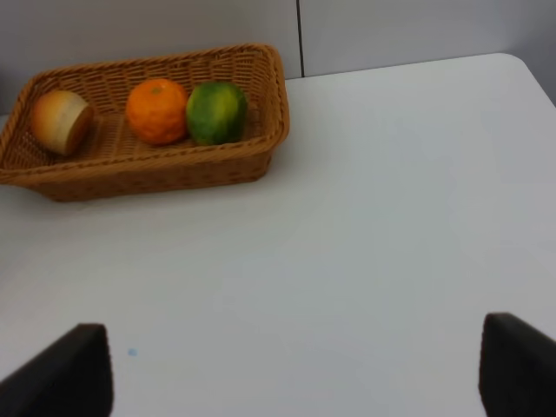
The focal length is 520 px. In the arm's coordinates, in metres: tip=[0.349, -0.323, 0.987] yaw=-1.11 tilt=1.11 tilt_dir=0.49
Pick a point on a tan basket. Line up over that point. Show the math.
Tan basket: at (113, 164)
Spot straight below the gripper: below the picture
Gap right in the picture ≈ -0.175 m
Gap up in the picture ≈ 0.311 m
Picture right, in the arm's axes = (cos(yaw), sin(yaw)) = (cos(-1.11), sin(-1.11)) = (0.445, -0.896)
Picture up, in the arm's axes = (-sin(yaw), cos(yaw)) = (0.896, 0.445)
Move = gap right × picture right + gap up × picture up = -0.175 × (0.445, -0.896) + 0.311 × (0.896, 0.445) = (0.201, 0.295) m
Target = tip + move = (0.349, -0.323) + (0.201, 0.295) = (0.550, -0.028) m
Distance to move = √(0.201² + 0.295²) = 0.357 m
Lined up before the move (within 0.02 m)? 0.357 ≥ 0.02, so no
